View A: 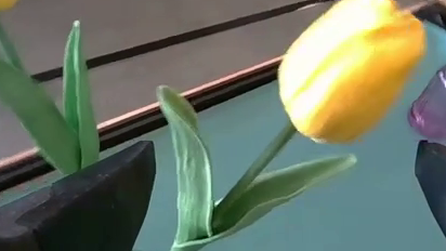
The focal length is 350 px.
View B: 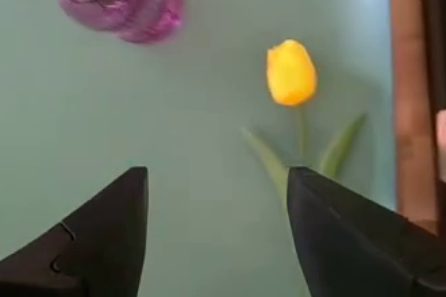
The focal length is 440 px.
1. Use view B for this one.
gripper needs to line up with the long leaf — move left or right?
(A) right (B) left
(A) right
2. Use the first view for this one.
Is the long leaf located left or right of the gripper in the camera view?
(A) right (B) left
(B) left
